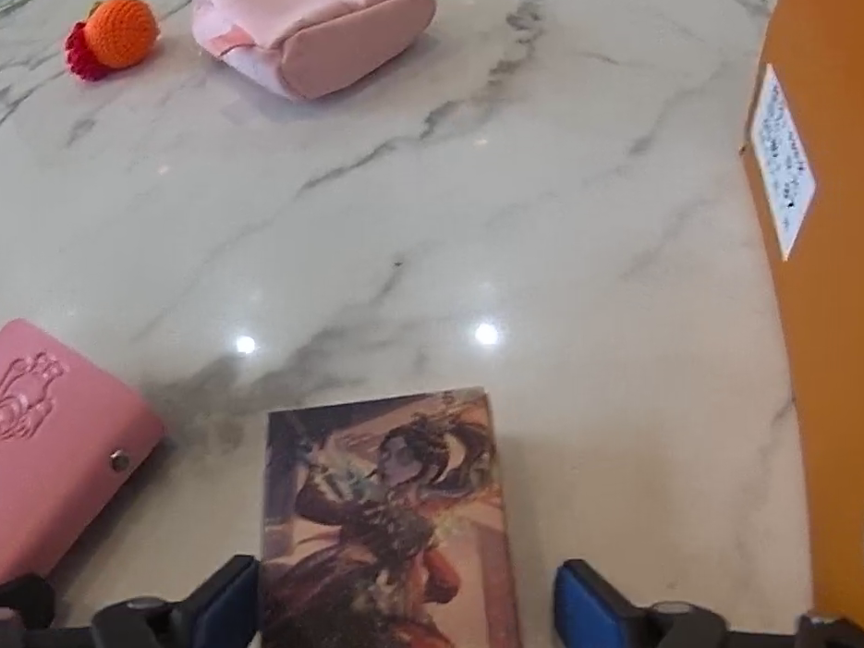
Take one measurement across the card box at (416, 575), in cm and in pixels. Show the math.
True size ≈ 4.8 cm
Edge pixels: (260, 585), (512, 569)
Size in the image = √((512 − 260)² + (585 − 569)²) = 253 px
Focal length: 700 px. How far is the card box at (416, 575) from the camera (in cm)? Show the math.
Distance = focal length × true size / size in the image = 700 × 4.8 / 253 = 13.3 cm
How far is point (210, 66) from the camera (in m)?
0.326
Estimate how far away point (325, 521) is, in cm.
13.6
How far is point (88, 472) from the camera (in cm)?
17.6
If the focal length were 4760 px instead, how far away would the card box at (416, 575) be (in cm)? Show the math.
Distance = focal length × true size / size in the image = 4760 × 4.8 / 253 = 90.3 cm
